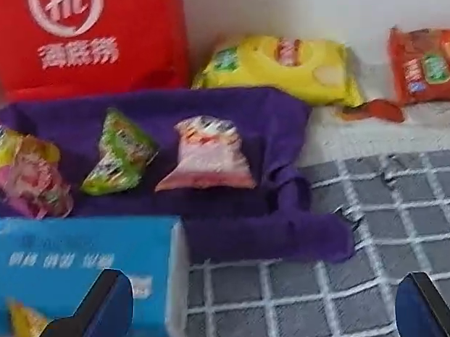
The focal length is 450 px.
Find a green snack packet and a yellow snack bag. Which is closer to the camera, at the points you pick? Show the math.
Green snack packet: at (125, 147), depth ~ 38.0 cm
Yellow snack bag: at (314, 72), depth ~ 50.4 cm
Depths: 38.0 < 50.4
Closer: green snack packet
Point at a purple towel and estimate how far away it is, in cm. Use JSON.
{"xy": [265, 223], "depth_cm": 32.2}
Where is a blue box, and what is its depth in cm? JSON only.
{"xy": [44, 265], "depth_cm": 26.4}
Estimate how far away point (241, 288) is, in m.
0.32
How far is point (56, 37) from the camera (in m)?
0.44
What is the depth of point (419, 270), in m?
0.32
